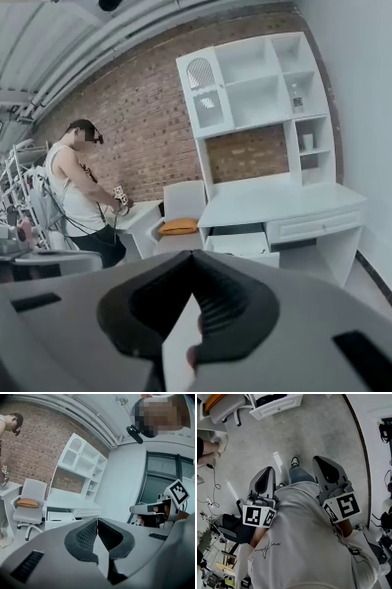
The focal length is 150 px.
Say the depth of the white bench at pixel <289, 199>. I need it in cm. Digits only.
86.5
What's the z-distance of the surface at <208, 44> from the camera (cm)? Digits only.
97.7
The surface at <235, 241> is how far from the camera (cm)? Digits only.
89.0
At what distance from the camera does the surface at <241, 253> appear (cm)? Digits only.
83.3
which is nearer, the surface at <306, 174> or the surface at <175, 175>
surface at <306, 174>
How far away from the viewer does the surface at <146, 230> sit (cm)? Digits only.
129.5
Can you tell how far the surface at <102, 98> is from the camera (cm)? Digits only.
138.7
